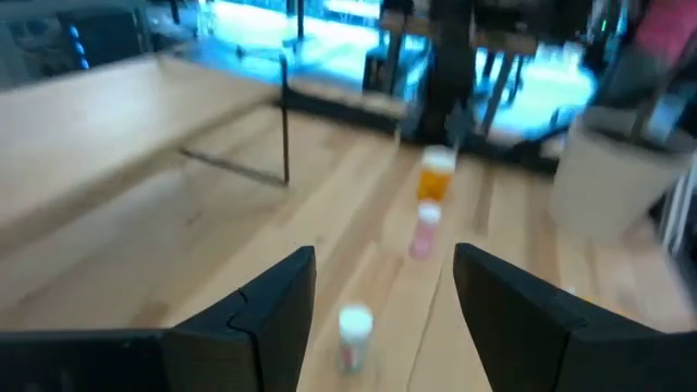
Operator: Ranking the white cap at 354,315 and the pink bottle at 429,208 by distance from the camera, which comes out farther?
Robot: the pink bottle
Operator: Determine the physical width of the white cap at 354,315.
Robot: 2.5 centimetres
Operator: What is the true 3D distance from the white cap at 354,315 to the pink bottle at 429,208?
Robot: 16.8 centimetres
